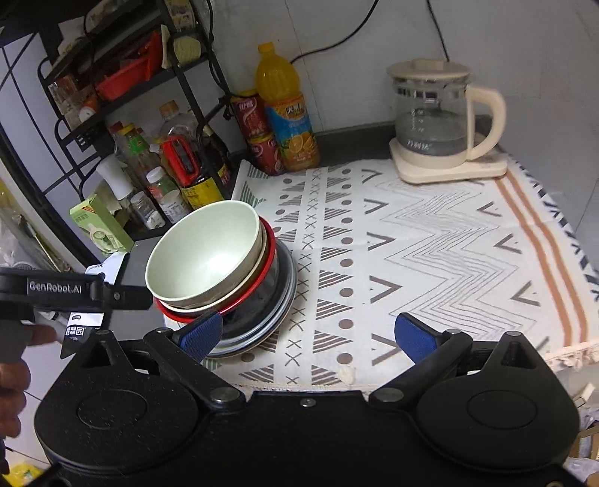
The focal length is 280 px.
Input: how far is point (368, 12) from point (403, 60) in real life
[A] 129mm
[B] 60mm
Output: A
Input: Estimate how far from the lens point (432, 155) is.
[A] 243mm
[B] 434mm
Output: B
Input: In this picture, how far from the camera is point (230, 87)?
[A] 344mm
[B] 1273mm
[C] 532mm
[D] 823mm
Output: C
Input: is point (421, 330) behind point (403, 60) depth-wise
[A] Yes
[B] No
Output: B
Input: Give me the depth of point (346, 323).
[A] 336mm
[B] 219mm
Output: A
